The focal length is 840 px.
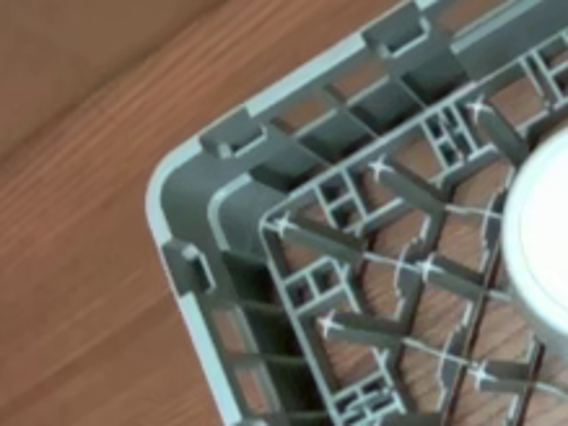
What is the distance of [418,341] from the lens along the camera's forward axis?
438 millimetres

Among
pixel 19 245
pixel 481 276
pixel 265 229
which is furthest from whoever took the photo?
pixel 19 245

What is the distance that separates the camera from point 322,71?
1.308ft

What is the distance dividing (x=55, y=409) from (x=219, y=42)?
0.835 feet

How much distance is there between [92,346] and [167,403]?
69mm

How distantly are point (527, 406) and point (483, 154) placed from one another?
0.437 feet

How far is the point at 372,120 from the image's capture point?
458 mm

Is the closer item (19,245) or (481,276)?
(481,276)

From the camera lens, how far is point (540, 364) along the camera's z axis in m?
0.409

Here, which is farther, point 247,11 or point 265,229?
point 247,11

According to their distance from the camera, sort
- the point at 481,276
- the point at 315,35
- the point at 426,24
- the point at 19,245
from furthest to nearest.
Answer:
the point at 19,245 > the point at 315,35 > the point at 481,276 > the point at 426,24

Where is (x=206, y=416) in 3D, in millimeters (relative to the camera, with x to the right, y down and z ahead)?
(-43, 120, 507)

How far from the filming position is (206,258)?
0.437 metres

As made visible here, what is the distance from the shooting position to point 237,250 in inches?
18.40

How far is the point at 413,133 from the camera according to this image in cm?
46.1

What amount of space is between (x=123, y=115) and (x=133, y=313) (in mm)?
133

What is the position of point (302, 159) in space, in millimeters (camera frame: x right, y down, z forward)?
(12, -29, 464)

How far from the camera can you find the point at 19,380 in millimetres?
583

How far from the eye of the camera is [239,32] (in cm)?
55.7

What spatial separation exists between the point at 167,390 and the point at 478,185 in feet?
0.742

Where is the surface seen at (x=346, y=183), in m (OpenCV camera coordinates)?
(0.037, -0.017, 0.475)

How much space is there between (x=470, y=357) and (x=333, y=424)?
82 mm

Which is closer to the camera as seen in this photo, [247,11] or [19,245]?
[247,11]
